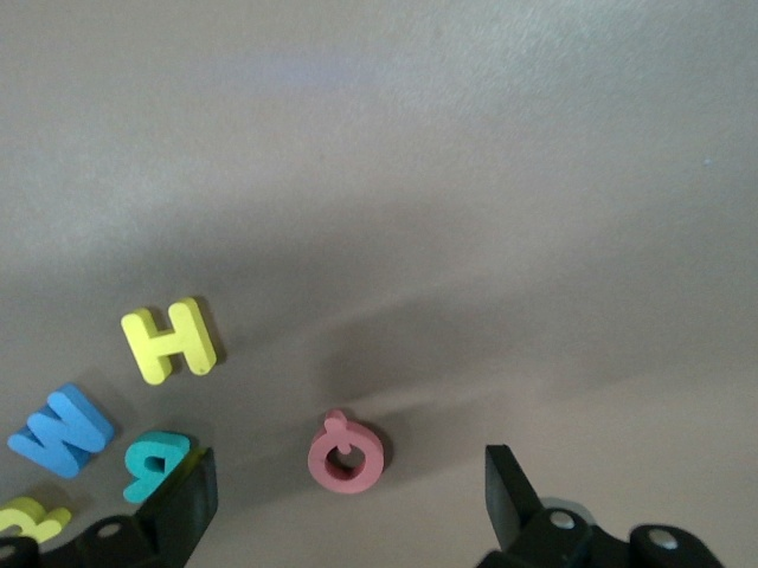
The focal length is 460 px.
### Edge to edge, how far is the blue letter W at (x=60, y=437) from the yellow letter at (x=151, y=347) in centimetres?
3.3cm

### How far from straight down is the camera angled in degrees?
16 degrees

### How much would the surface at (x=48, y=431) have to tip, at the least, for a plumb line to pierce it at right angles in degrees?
1 degree

